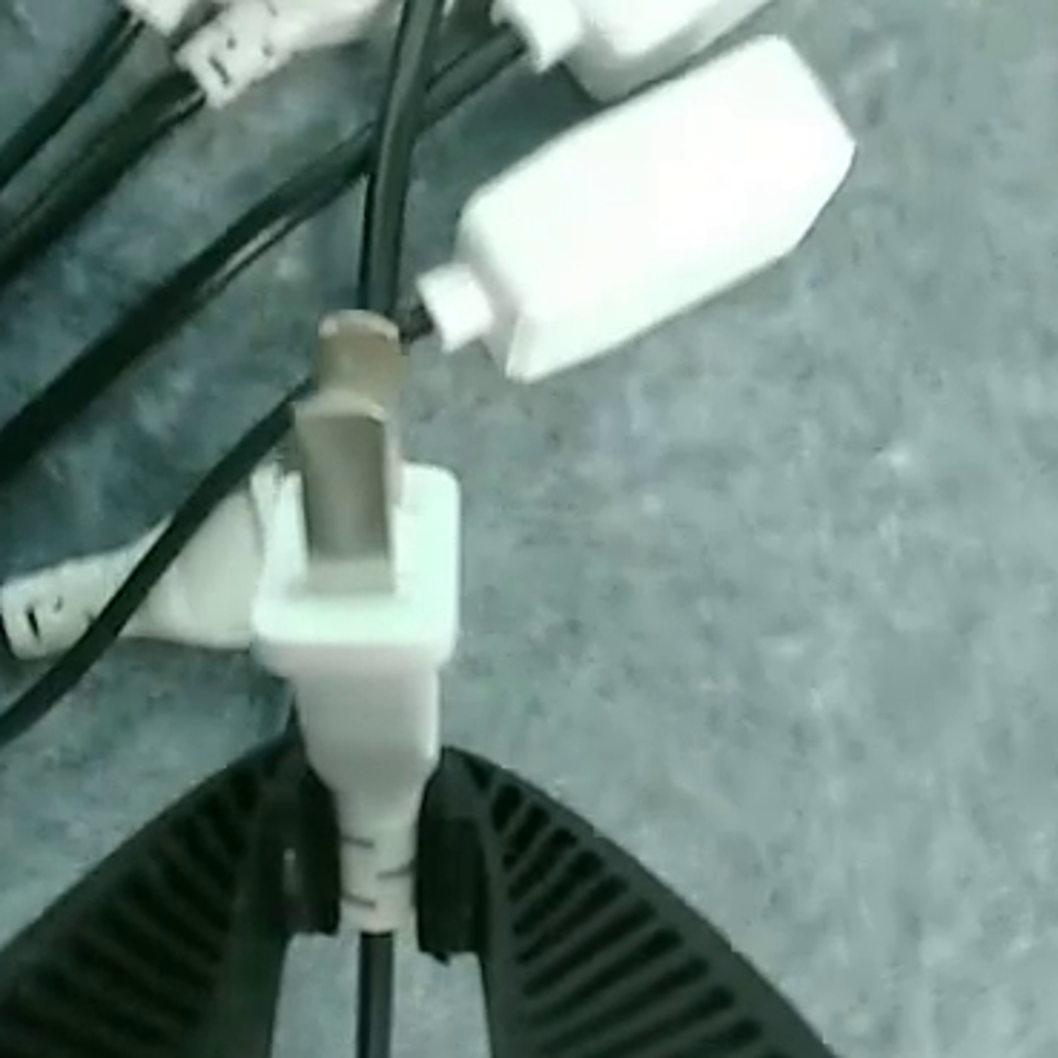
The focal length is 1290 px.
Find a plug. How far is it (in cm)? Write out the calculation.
Pixel: (689, 187)
Edge pixels: (434, 323), (836, 109)
Size in pixels = sqrt((836 - 434)^2 + (323 - 109)^2) = 455 px
Physical size ≈ 5.6 cm
Depth = focal length * physical size / size in pixels = 1290 * 5.6 / 455 = 15.9 cm
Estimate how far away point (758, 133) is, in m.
0.157
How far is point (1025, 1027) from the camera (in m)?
0.174
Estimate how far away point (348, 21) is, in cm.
17.7
